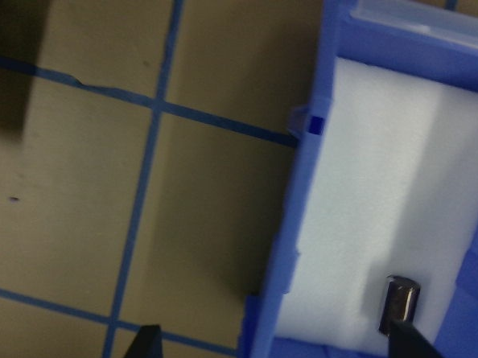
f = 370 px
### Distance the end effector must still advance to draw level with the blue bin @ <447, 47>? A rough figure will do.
5 in or so.

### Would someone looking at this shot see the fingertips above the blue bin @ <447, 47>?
No.

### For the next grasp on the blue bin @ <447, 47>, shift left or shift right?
I'm going with right.

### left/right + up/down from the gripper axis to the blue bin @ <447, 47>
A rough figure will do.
It's 5 in right and 6 in up.

